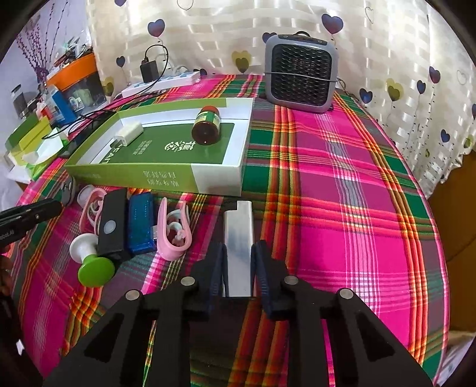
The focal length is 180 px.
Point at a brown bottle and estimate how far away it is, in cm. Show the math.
Pixel: (206, 126)
Opposite edges: (192, 125), (220, 125)
Size in pixels = 220 − 192 = 28 px
Real size ≈ 3.0 cm
Depth = focal length × real size ÷ size in pixels = 180 × 3.0 ÷ 28 = 19.3 cm
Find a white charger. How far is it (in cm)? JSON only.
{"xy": [129, 132], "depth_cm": 21.9}
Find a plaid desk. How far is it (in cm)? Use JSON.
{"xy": [342, 208], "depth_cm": 14.4}
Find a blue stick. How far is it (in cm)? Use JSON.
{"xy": [142, 223], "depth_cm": 12.9}
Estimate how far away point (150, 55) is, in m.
0.415
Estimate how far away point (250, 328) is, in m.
0.093
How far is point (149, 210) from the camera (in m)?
0.138
